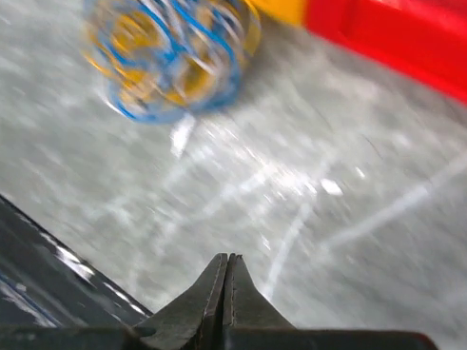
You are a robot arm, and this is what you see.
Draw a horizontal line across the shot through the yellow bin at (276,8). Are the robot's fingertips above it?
No.
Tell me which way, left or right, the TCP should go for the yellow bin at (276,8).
Right!
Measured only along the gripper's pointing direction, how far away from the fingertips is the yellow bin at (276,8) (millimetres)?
73 millimetres more.
